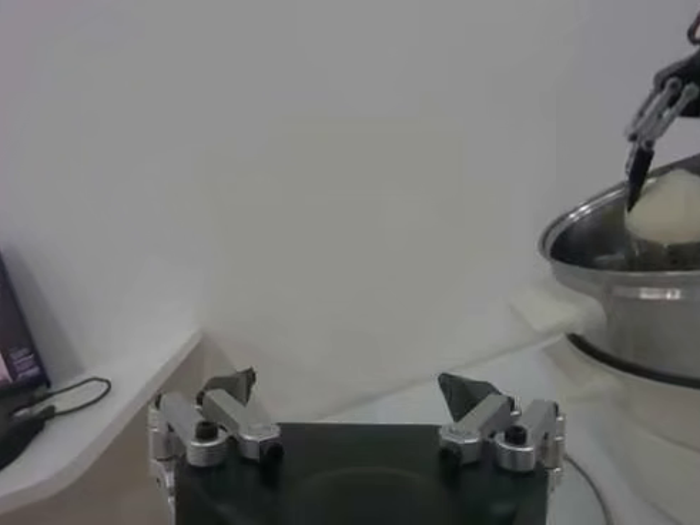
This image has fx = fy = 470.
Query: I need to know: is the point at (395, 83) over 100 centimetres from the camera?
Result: No.
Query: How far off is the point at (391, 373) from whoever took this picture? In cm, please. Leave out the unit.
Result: 71.6
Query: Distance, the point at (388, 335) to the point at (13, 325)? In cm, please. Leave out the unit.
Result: 60.6
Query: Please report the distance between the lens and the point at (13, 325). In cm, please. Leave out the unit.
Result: 73.3
